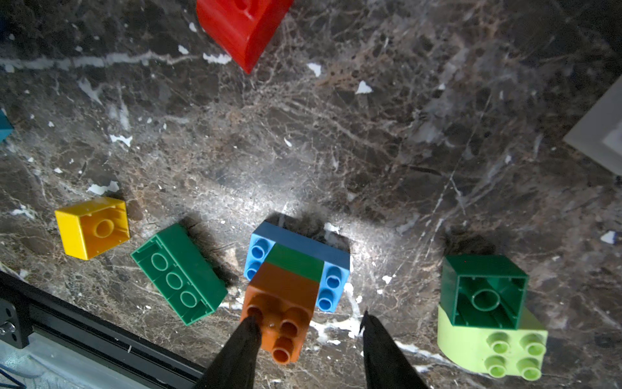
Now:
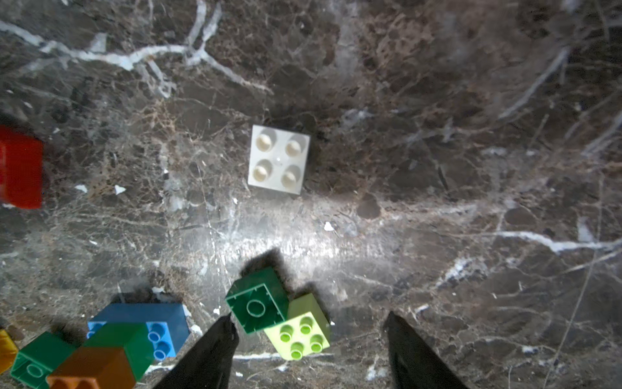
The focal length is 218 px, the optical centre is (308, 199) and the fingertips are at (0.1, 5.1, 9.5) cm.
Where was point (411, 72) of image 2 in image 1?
out of view
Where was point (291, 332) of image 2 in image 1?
[509, 344]
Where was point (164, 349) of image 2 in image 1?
[330, 300]
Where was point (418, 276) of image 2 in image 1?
out of view
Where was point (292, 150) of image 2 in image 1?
out of view
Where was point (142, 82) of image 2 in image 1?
out of view
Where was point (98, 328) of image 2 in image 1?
[267, 246]
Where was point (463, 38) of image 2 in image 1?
out of view
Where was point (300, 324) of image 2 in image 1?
[523, 340]
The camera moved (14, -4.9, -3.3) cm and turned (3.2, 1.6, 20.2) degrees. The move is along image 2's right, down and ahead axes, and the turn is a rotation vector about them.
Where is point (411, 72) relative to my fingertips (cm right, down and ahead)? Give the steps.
Same point in image 1: out of view, so can't triangulate
Depth ~ 12.4 cm
Right of the camera ~ 5.9 cm
Down from the camera ~ -6.8 cm
From the fingertips = (right, down, depth) - fingertips = (5.9, -6.8, 12.4) - (0.1, 5.1, 9.5) = (5.8, -11.9, 2.9) cm
Would the fingertips close on that exact spot? no
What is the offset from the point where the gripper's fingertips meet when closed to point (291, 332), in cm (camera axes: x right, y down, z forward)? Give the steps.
Same point in image 1: (509, 344)
Lens distortion: small
Corrected for the turn = (509, 344) rotated by (-3.2, -1.6, -20.2) degrees = (543, 279)
Parallax in x = 543 - 291 = 252 px
Pixels from centre = 543 - 308 = 235 px
Depth = (focal length * move right - pixels from centre * move ahead) / parallax = (218 * 14 - 235 * (-3.3)) / 252 = (3052 - (-775.5)) / 252 = 3827.5 / 252 = 15.2 cm
Right of the camera ~ -1.2 cm
Down from the camera ~ 8.6 cm
From the fingertips = (right, down, depth) - fingertips = (-1.2, 8.6, 15.2) - (0.1, 5.1, 9.5) = (-1.3, 3.5, 5.7) cm
Would the fingertips close on that exact spot? no
